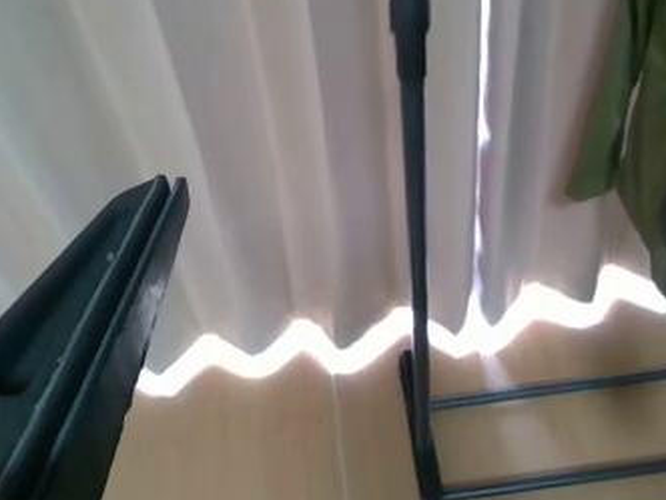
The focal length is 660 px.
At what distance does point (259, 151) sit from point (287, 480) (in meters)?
0.553

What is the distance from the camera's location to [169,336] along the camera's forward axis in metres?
1.171

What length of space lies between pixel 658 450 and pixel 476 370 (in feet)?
1.054

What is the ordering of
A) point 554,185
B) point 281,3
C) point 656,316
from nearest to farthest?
1. point 281,3
2. point 554,185
3. point 656,316

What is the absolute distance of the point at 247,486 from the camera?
1087 mm

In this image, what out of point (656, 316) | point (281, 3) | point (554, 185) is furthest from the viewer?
point (656, 316)

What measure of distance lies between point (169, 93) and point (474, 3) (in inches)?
14.66

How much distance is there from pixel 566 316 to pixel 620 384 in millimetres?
150

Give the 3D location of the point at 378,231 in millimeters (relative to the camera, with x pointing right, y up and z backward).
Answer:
(70, 28, -997)

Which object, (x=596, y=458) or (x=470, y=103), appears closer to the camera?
(x=470, y=103)

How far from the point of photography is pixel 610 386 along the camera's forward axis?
110.8 cm

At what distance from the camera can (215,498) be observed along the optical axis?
1.083 m

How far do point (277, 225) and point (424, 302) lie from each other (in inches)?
14.53

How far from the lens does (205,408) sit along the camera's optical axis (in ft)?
3.913

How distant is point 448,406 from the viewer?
1.125 m

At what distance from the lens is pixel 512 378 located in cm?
114.5

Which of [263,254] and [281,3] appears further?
[263,254]

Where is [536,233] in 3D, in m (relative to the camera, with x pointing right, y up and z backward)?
(0.323, 0.026, -1.012)

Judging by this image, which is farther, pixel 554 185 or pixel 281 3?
pixel 554 185

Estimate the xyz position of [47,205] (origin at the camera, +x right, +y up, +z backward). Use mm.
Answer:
(-389, 61, -909)

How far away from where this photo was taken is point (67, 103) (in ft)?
2.611

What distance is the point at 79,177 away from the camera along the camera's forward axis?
0.881 meters

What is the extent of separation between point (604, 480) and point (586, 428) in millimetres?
88
